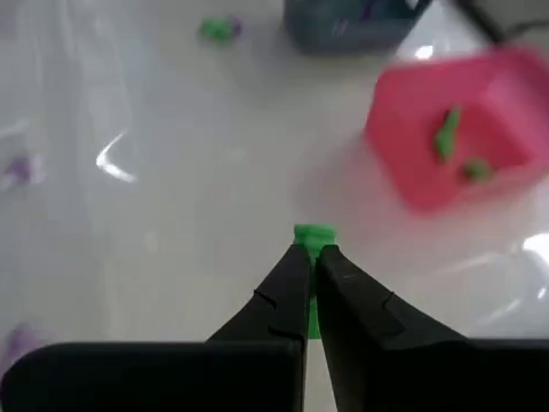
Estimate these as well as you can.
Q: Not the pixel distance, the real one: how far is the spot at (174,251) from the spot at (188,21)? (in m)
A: 0.268 meters
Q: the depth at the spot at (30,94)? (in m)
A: 0.332 meters
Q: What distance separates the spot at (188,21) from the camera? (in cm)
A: 40.7 centimeters
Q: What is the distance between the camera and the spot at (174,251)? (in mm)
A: 282 millimeters
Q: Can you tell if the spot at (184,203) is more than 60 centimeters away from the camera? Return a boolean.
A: false
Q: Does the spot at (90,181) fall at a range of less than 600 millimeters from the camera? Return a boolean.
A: true
